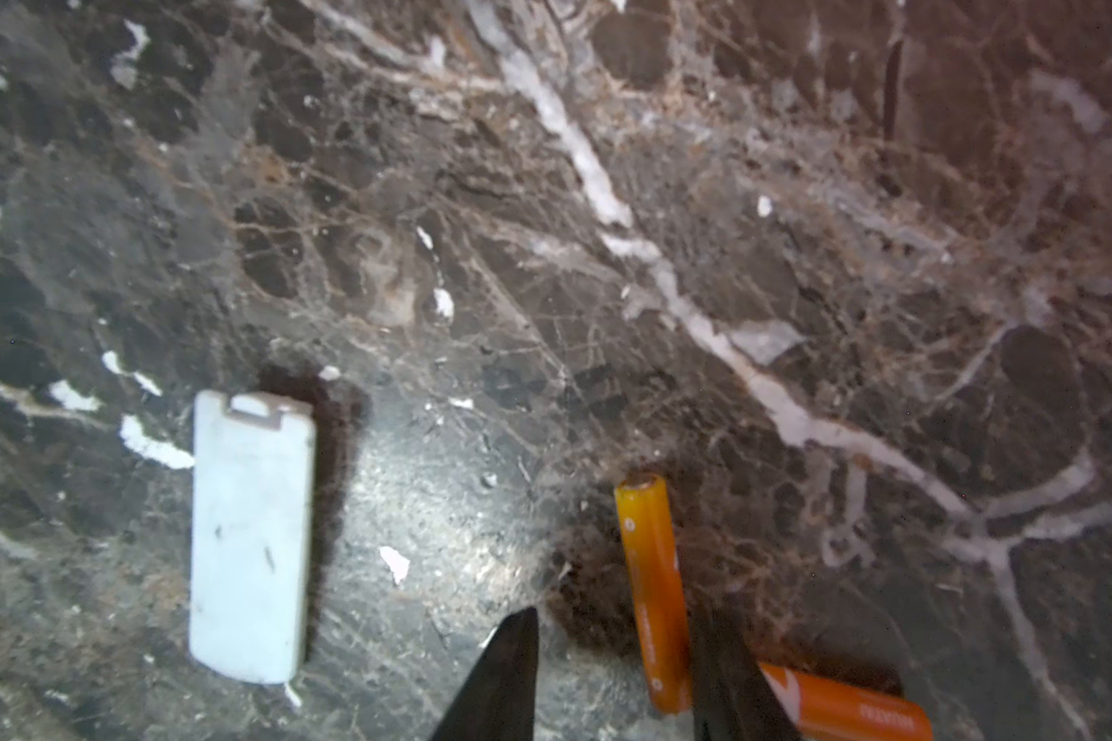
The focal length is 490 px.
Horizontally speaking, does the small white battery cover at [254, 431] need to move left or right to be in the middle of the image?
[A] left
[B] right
[B]
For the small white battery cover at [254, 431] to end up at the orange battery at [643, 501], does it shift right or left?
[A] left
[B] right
[B]
